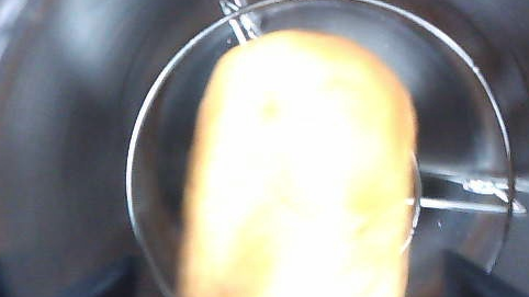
The TCP reaches the potato located at (297, 219) after a tool-frame translation of 0.1 centimetres right, 2.5 centimetres up and 1.9 centimetres back.
